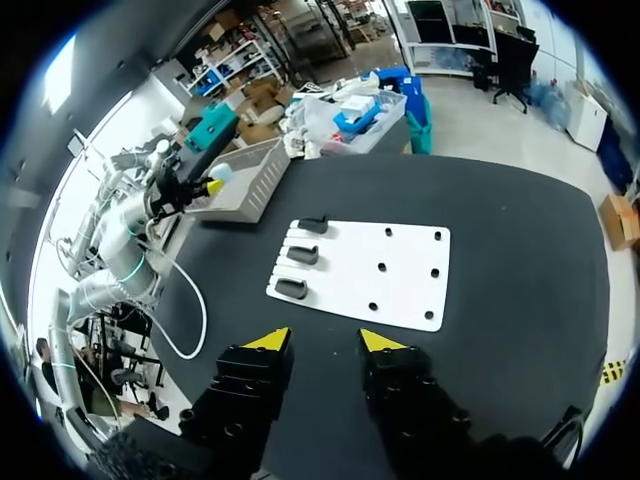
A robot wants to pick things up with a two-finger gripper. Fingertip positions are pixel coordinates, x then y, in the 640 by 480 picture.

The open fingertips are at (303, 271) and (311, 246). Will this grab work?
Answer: Yes

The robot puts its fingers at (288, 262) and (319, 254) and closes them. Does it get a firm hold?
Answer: No

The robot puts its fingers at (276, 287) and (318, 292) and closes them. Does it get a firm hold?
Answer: Yes

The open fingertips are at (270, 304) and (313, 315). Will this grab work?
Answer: No

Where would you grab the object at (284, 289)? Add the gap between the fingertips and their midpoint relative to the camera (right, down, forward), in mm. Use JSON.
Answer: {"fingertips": [[291, 305], [299, 277]], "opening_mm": 49, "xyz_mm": [-48, 67, 345]}

